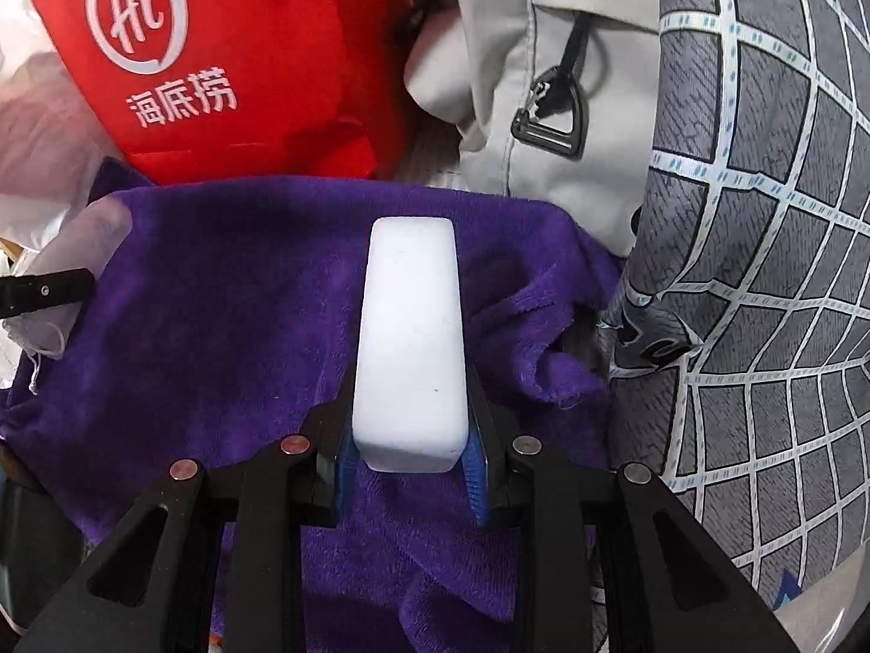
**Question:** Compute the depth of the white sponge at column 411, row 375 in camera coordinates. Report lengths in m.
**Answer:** 0.092 meters

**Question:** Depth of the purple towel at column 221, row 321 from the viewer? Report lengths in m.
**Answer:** 0.181 meters

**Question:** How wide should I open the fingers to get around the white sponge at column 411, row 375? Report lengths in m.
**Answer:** 0.028 meters

